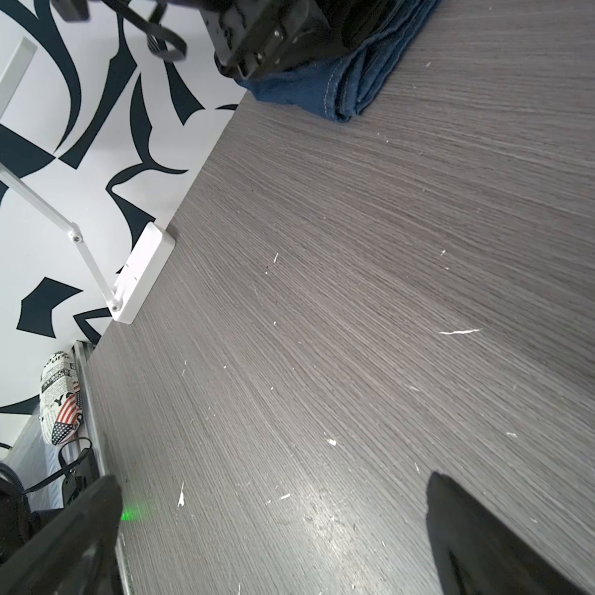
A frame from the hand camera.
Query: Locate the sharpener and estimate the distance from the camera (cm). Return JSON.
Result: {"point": null, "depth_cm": null}
